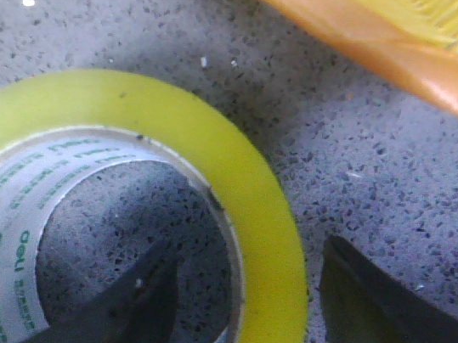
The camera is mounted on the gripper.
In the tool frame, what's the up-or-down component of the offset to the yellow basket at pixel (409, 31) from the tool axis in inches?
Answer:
Move 2.7 inches up.
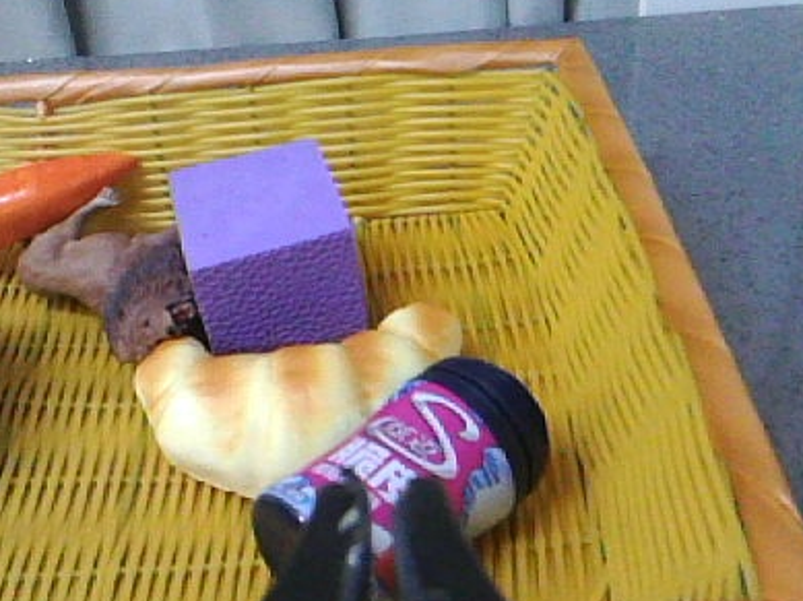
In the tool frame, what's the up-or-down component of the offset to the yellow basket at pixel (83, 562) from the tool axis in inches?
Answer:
Move 5.0 inches down.
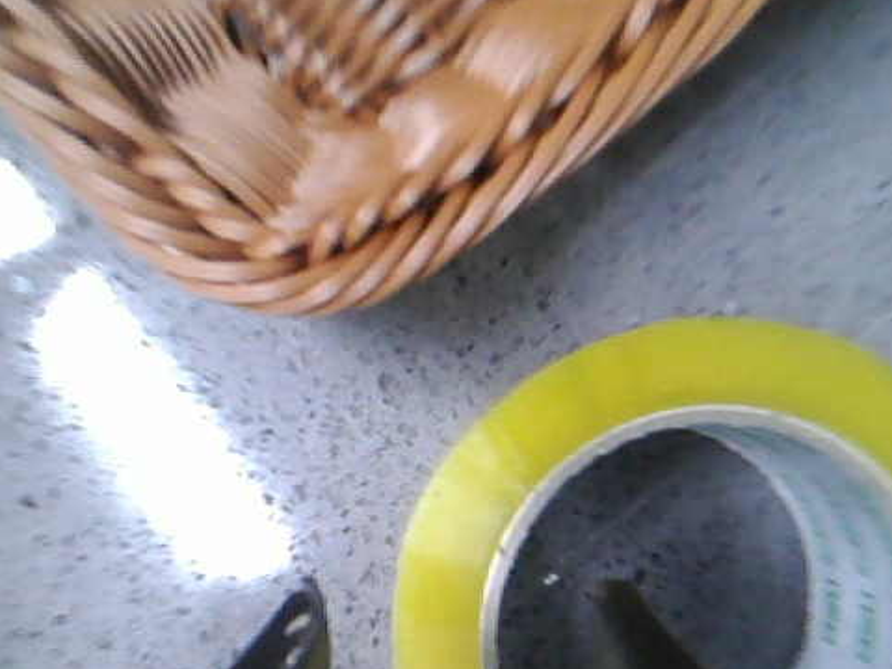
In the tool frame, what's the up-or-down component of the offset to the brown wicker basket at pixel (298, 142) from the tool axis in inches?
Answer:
Move 2.3 inches up.
